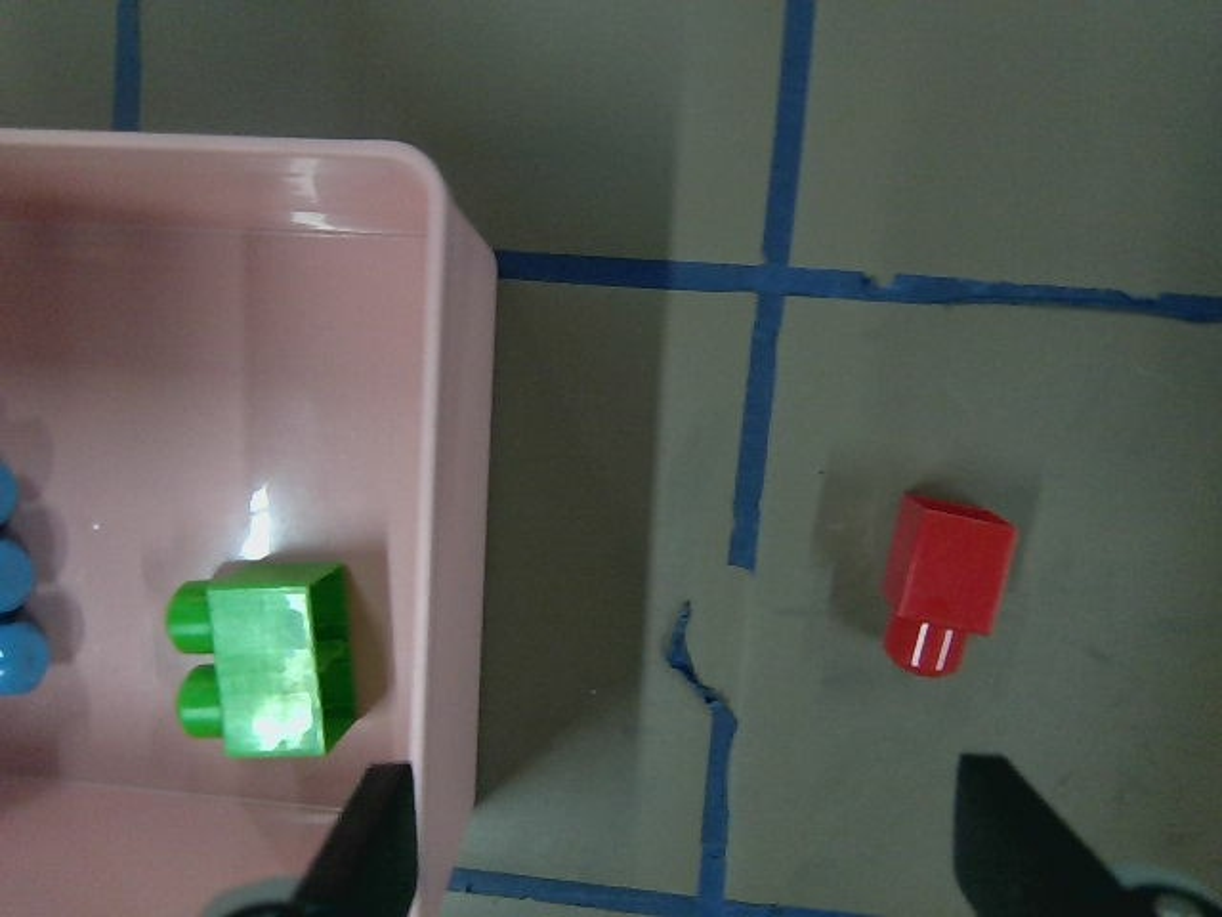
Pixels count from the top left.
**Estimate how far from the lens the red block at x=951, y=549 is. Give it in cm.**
about 29 centimetres

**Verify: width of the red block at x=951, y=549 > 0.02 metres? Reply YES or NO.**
YES

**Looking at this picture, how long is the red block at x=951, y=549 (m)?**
about 0.06 metres

